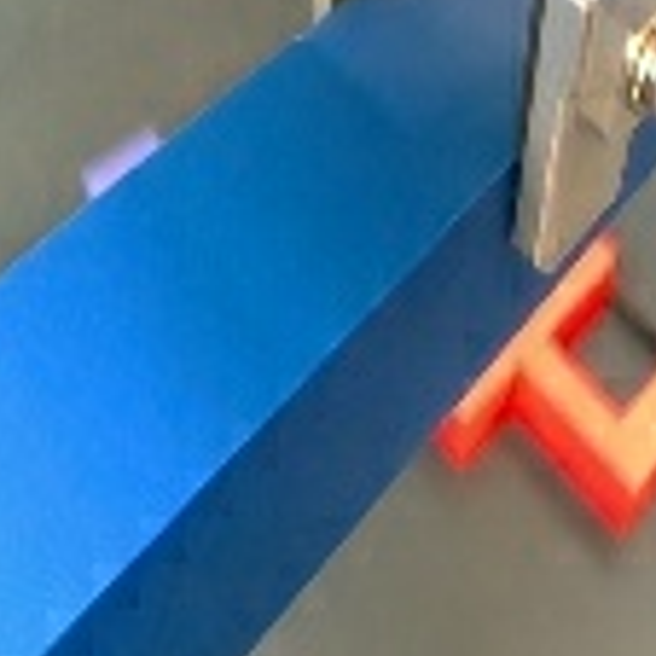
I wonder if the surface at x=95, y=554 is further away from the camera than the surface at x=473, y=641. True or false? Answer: False.
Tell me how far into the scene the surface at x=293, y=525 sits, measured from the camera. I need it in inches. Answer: 5.5 in.
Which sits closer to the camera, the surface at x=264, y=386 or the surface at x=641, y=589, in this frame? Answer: The surface at x=264, y=386.
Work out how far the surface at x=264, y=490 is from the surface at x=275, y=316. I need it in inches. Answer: 0.7 in.
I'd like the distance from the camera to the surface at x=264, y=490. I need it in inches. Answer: 5.0 in.
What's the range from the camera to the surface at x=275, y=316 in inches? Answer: 5.1 in.
